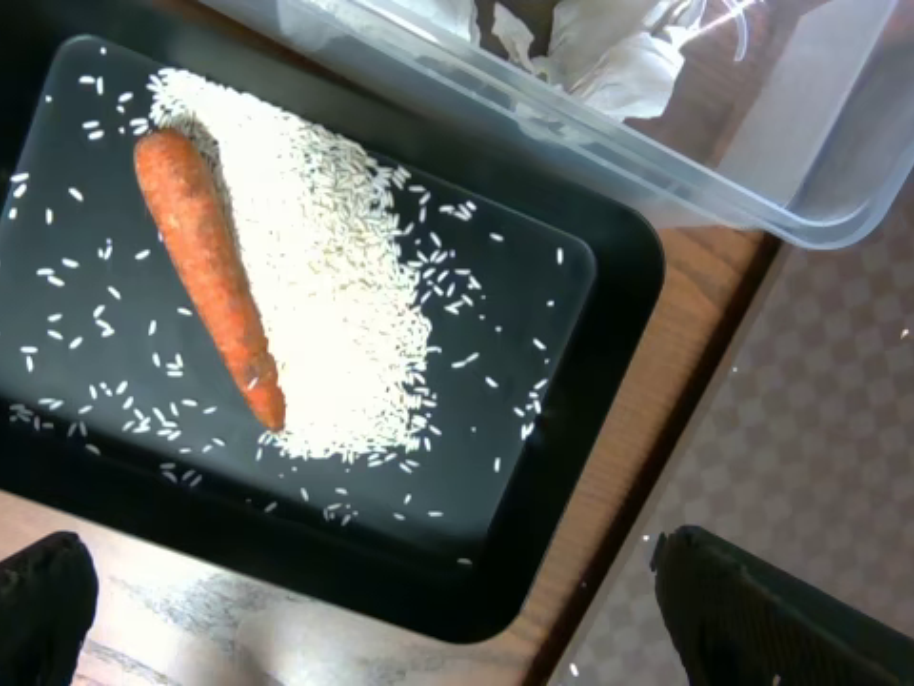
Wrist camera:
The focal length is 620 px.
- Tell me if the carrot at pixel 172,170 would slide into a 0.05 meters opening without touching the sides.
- Yes.
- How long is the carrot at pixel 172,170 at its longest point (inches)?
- Approximately 5.1 inches.
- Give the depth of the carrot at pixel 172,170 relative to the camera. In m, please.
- Approximately 0.235 meters.
